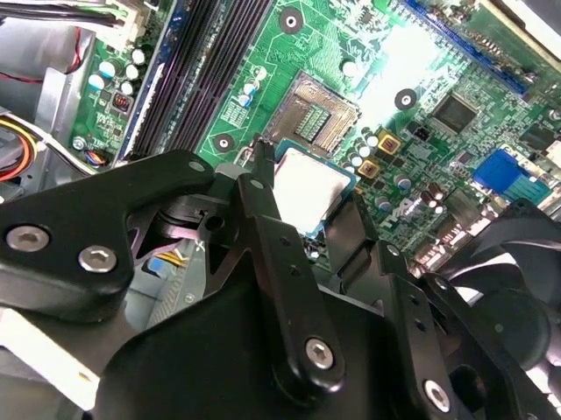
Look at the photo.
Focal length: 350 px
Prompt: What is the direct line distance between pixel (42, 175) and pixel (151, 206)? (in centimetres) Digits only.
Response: 17.9

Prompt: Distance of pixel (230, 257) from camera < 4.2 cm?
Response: Nope.

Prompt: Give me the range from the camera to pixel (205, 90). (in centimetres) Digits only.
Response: 18.5

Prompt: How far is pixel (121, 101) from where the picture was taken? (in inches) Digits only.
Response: 7.2

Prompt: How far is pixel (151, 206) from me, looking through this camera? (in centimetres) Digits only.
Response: 9.0

